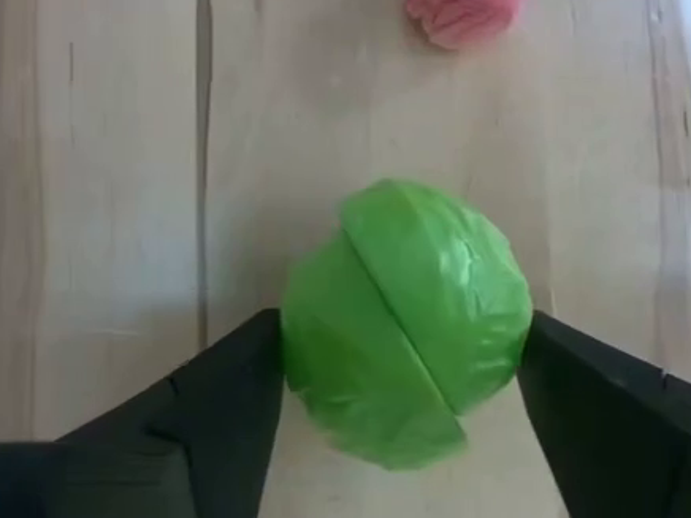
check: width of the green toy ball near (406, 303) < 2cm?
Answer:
no
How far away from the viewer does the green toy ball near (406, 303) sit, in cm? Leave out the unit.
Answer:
8.5
